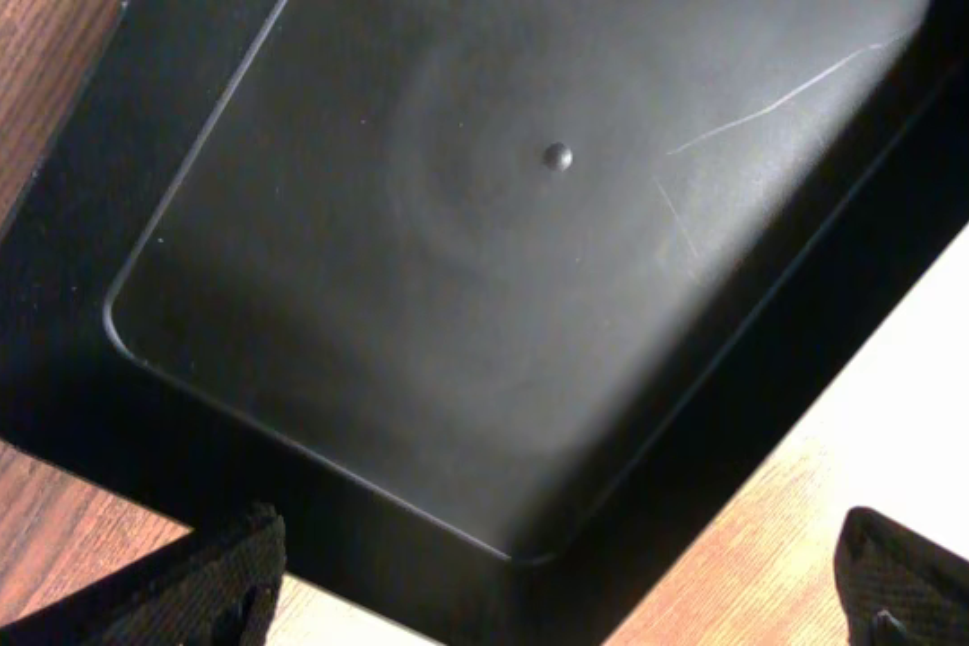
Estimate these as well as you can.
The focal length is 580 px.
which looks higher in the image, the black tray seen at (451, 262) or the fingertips the black tray seen at (451, 262)
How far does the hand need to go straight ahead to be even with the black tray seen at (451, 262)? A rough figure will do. roughly 0.10 m
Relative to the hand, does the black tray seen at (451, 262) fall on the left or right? left
